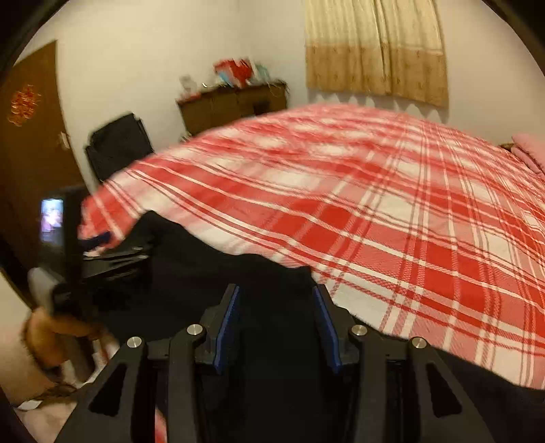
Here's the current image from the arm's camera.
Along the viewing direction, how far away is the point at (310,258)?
around 18.0 cm
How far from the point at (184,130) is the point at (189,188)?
around 209.2 cm
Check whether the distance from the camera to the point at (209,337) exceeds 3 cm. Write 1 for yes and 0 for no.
1
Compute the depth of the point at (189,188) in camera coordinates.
around 31.0 cm
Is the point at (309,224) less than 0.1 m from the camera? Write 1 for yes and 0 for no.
0
